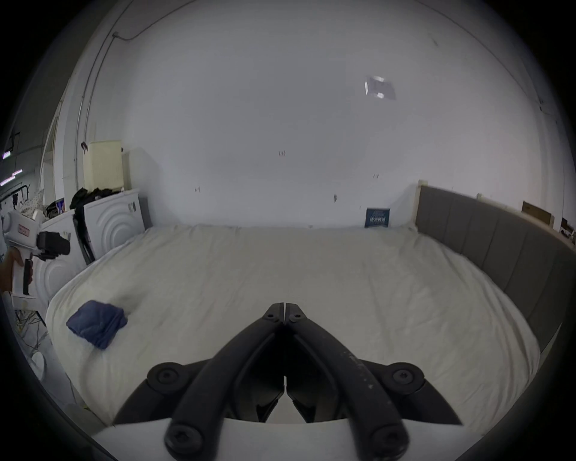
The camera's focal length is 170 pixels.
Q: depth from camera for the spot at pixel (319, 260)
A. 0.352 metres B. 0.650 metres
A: B. 0.650 metres
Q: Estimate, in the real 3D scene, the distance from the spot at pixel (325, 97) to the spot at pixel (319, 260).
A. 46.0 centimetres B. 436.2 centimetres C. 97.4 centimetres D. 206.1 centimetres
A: C. 97.4 centimetres
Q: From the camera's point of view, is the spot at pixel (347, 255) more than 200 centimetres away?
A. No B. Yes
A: A. No
